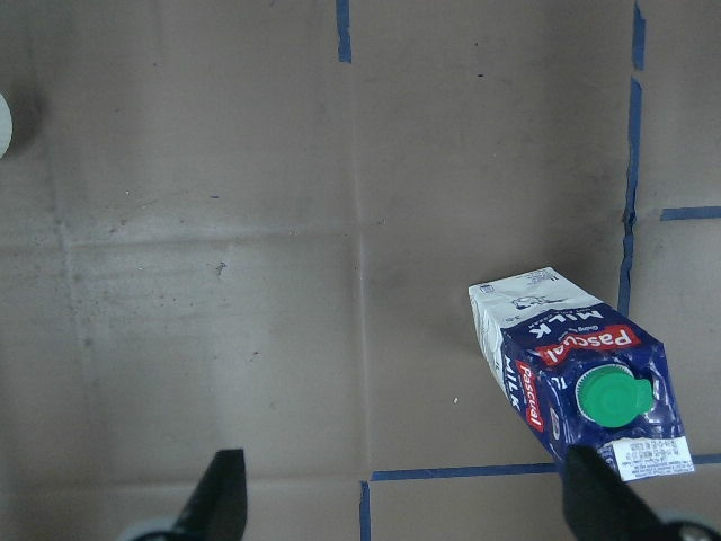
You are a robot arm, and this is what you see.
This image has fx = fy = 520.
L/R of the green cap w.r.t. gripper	Right.
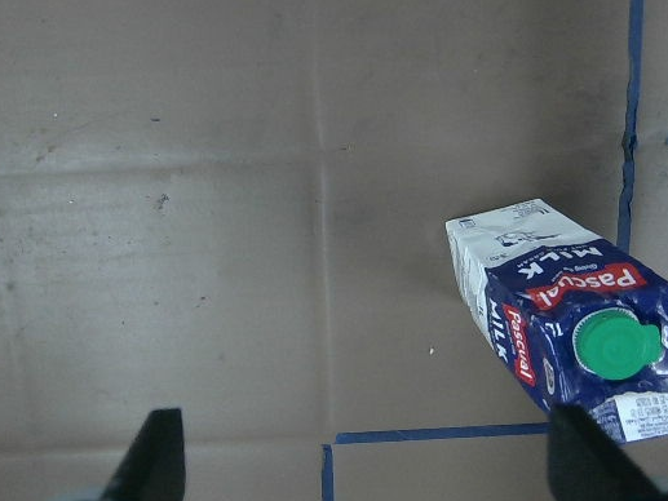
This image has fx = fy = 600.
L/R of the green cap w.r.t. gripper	Right.
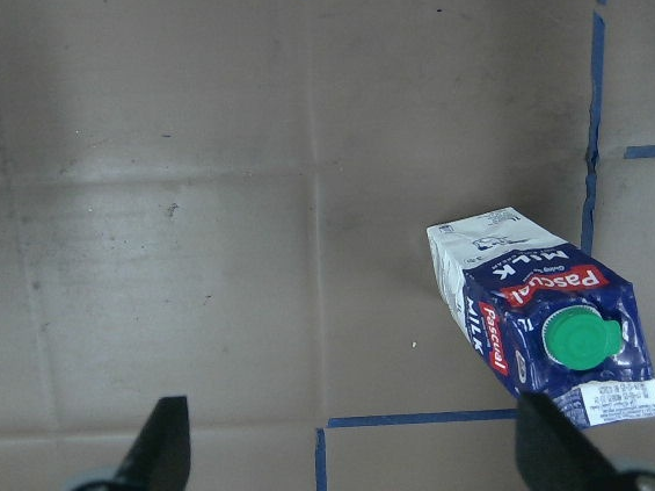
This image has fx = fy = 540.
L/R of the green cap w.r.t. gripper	Right.
